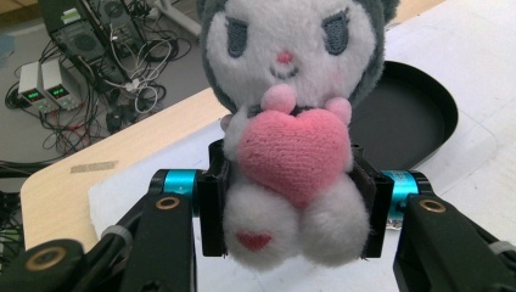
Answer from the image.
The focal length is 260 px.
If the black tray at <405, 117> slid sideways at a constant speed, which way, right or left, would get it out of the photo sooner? right
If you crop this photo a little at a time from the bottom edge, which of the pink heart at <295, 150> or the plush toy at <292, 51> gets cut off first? the pink heart
